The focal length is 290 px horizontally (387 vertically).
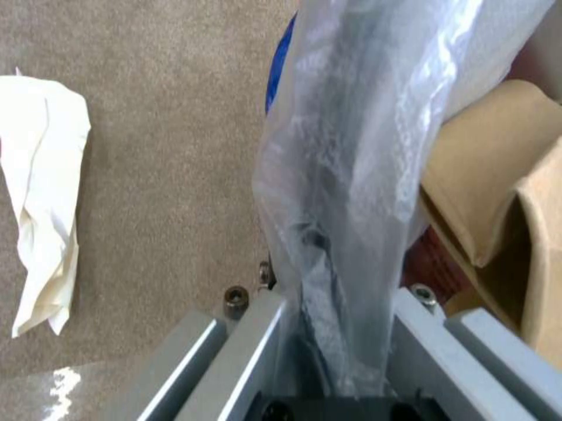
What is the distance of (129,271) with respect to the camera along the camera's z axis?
0.347 meters

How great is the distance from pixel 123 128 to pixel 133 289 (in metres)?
0.161

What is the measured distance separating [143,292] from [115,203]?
0.092 metres

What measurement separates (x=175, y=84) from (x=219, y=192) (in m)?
0.132

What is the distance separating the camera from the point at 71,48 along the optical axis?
0.380m

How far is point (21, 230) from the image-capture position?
310 millimetres

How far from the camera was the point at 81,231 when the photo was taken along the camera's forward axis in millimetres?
344

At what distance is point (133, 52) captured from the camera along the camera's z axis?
0.395 m

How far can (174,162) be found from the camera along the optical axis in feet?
1.262

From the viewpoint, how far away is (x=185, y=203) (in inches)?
14.82

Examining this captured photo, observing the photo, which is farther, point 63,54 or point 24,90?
point 63,54

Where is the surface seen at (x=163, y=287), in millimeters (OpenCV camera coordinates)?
(-143, 71, 350)

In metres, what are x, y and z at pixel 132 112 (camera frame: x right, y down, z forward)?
(-0.200, -0.099, 0.386)

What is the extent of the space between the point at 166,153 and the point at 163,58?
0.105 m

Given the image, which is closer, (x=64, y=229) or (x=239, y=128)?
(x=64, y=229)

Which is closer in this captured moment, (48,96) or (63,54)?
(48,96)

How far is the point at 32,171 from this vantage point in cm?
30.9

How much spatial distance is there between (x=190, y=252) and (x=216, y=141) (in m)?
0.120

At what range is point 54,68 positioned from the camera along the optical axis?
37.4 centimetres

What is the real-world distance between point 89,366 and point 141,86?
27.1 cm

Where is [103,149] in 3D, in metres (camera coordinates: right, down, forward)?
(-0.229, -0.059, 0.370)
